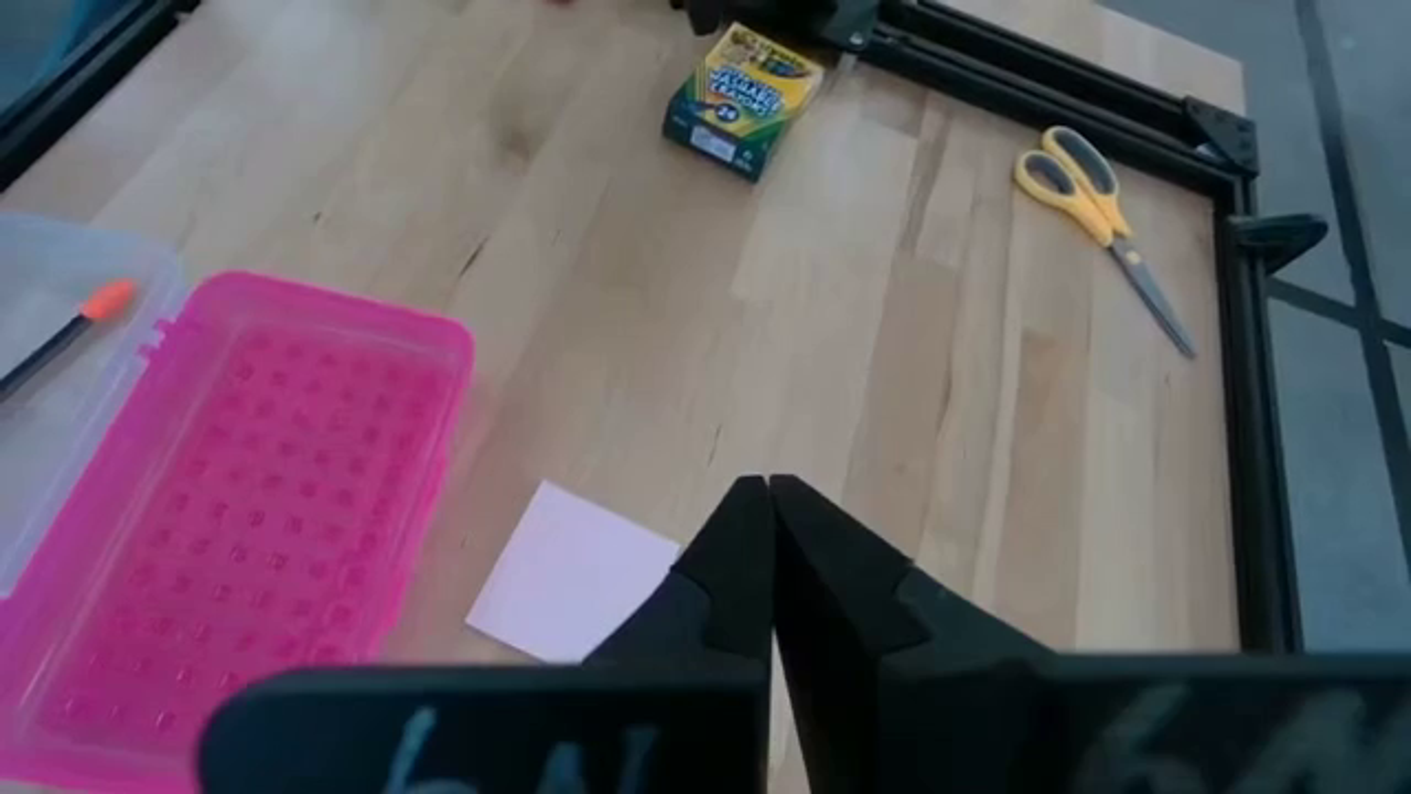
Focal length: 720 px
Input: Which side of the image is free of the yellow-handled scissors at (1065,175), left or right?
Output: left
Input: If this photo were flipped left to right, which half would the yellow-handled scissors at (1065,175) appear in, left or right?
Output: left
